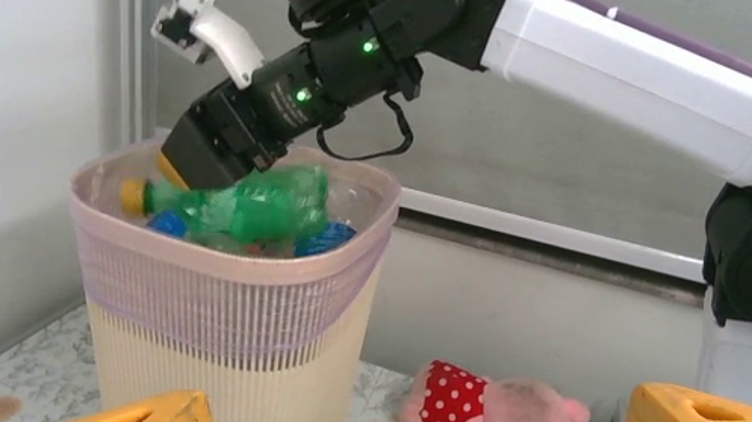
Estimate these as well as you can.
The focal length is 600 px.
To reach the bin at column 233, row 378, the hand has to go left.
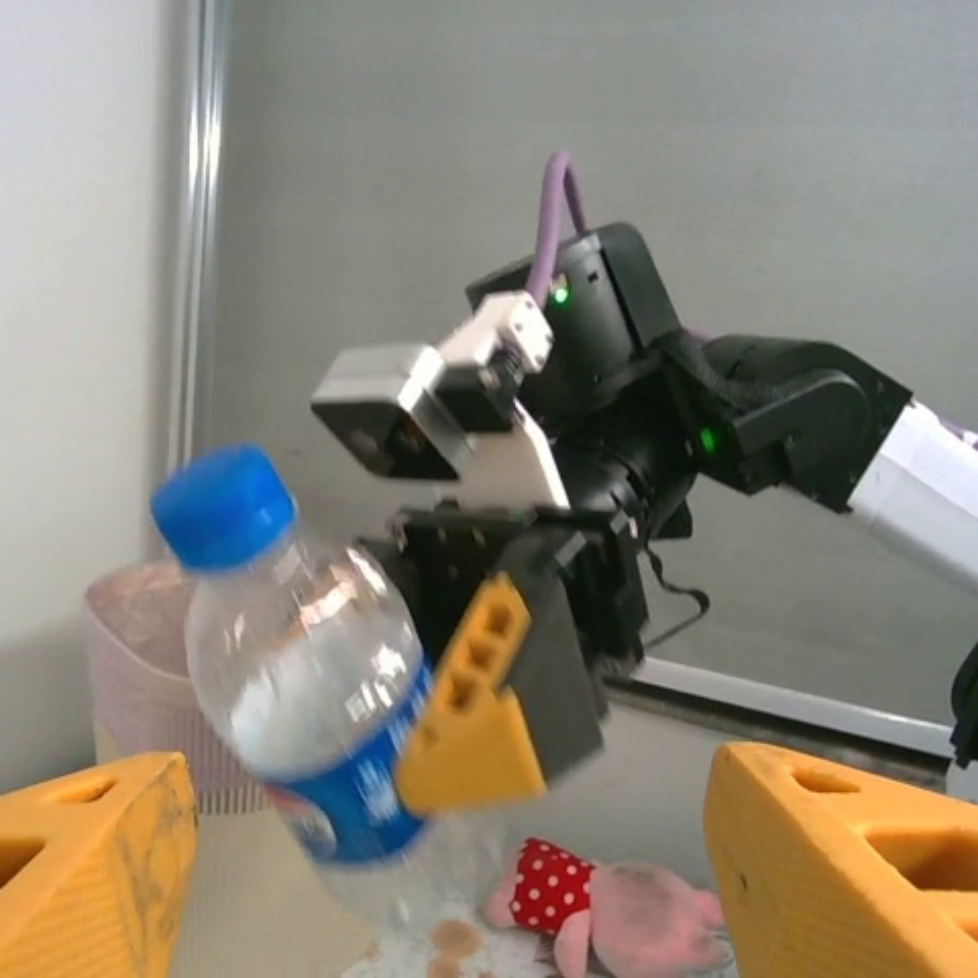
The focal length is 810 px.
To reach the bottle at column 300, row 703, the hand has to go left.
